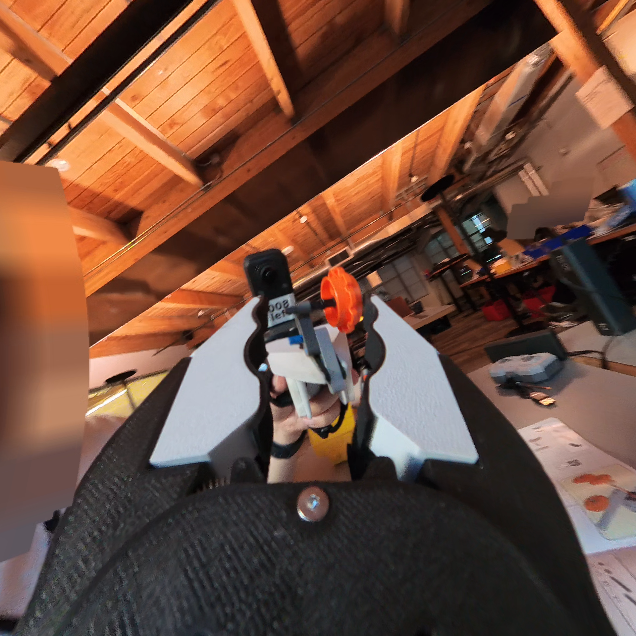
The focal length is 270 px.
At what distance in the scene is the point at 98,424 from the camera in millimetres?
381

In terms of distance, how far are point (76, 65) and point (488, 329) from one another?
15.947 feet

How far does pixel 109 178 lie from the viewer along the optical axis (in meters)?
2.77

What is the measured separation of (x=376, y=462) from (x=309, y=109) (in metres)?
3.59

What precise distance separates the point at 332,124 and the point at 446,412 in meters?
3.45

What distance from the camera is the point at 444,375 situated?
83mm

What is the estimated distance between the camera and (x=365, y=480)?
2.28 inches

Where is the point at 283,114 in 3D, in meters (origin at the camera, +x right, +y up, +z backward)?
(-0.376, 2.233, -2.928)

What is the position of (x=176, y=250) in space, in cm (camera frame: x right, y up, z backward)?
(-181.0, 86.2, -341.1)

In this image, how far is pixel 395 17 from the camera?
8.054 ft

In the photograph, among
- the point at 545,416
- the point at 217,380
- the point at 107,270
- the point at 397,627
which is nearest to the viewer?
the point at 397,627

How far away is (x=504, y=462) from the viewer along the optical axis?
6.0cm

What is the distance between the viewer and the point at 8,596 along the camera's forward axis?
24.6cm

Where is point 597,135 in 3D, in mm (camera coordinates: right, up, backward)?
(4702, 3071, -4485)

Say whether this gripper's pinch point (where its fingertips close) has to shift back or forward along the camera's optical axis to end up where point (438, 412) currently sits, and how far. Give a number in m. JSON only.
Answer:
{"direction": "back", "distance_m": 0.081}

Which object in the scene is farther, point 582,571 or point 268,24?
point 268,24

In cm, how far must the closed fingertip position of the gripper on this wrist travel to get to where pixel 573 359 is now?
56.0

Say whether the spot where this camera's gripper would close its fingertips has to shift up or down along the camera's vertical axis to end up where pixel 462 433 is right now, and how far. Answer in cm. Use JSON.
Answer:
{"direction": "down", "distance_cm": 4.2}

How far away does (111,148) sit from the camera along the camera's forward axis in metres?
2.49

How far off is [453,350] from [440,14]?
3655 millimetres

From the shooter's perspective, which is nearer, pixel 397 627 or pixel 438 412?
pixel 397 627

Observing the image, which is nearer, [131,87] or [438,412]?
[438,412]

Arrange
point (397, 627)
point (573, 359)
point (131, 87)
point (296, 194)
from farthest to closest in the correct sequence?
1. point (296, 194)
2. point (131, 87)
3. point (573, 359)
4. point (397, 627)

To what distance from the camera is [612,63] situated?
87.80 inches

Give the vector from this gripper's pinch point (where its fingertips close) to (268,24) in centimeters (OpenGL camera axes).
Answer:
(-40.2, 239.6, -203.8)

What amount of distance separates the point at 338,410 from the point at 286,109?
3276mm

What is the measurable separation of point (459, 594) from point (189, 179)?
3.52m
